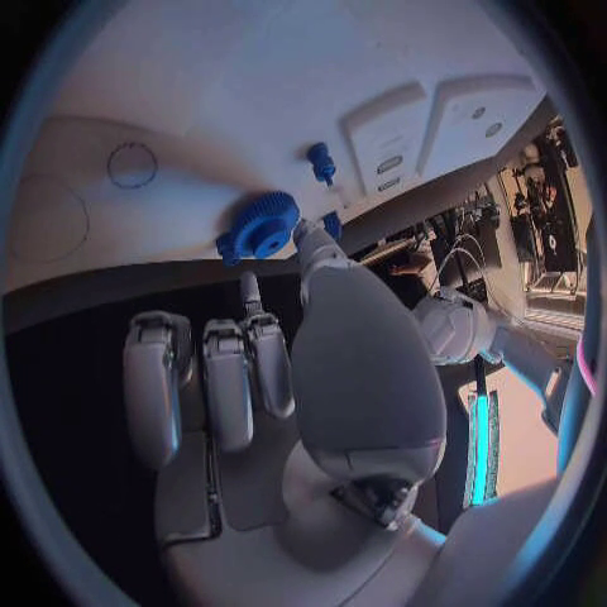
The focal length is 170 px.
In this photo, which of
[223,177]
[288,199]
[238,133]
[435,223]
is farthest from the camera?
[435,223]

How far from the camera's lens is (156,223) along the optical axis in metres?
0.083

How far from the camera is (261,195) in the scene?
0.380ft

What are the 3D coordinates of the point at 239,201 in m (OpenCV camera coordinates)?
(-0.043, -0.059, 0.112)

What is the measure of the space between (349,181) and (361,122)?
69mm

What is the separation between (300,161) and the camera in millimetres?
97

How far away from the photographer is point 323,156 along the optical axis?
0.088 m

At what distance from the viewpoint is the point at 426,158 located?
0.114 meters

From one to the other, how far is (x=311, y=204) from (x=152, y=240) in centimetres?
14.2

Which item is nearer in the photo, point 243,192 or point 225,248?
point 243,192

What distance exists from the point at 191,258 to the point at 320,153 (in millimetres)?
145

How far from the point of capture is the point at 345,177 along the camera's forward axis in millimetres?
131

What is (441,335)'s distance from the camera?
191 mm

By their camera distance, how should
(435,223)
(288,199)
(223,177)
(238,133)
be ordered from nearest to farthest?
(238,133) → (223,177) → (288,199) → (435,223)

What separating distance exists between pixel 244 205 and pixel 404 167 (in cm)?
14.5

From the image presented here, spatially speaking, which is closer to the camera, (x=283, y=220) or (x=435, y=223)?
(x=283, y=220)

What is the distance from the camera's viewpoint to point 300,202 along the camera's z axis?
14.8cm

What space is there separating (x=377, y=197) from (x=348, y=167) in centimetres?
9.0

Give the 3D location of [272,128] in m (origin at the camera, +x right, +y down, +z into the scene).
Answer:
(-0.013, -0.068, 0.067)

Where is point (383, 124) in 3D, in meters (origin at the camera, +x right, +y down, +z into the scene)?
(0.049, -0.083, 0.071)

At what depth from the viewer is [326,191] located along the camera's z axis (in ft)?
0.475

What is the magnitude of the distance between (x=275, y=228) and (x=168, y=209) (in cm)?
7.7

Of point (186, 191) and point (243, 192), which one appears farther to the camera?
point (243, 192)
